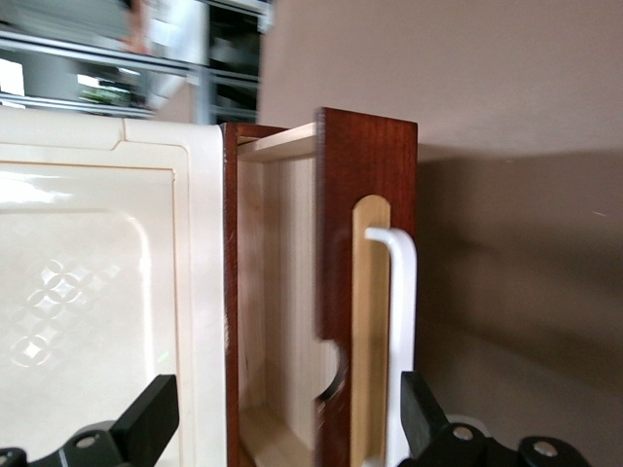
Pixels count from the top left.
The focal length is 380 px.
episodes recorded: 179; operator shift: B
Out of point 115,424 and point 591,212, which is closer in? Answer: Point 115,424.
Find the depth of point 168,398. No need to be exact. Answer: 14 centimetres.
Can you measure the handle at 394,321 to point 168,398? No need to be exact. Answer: 13 centimetres.
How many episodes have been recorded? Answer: 179 episodes have been recorded.
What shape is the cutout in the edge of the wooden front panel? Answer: A half circle
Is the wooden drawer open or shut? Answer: Open
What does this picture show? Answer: A black two-fingered gripper is positioned around a white handle on a dark reddish-brown wooden drawer, next to a cream-coloured panel.
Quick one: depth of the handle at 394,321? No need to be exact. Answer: 22 centimetres.
